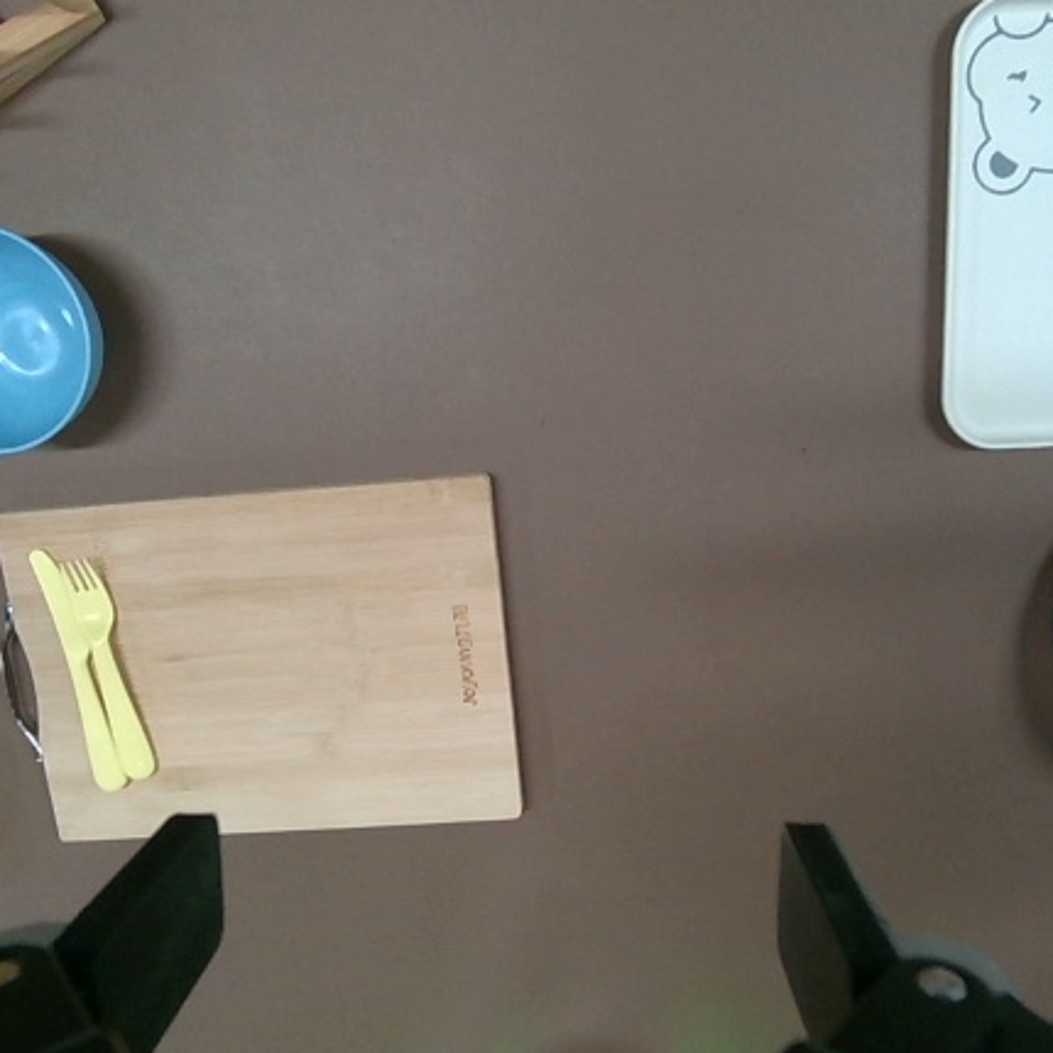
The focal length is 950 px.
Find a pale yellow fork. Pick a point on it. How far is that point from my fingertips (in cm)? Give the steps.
Where the fingertips would meet: at (501, 876), depth ≈ 16.4 cm
Pale yellow fork: at (89, 593), depth ≈ 62.5 cm
Forward = object depth − fingertip depth = 62.5 − 16.4 = 46.1 cm
Right of the fingertips ≈ -30.2 cm
Down from the fingertips ≈ -1.2 cm
Total distance = √(forward² + right² + down²) = √(46.1² + (-30.2)² + (-1.2)²) = 55.1 cm
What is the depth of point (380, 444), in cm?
61.6
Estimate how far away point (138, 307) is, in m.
0.604
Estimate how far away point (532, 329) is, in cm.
59.9
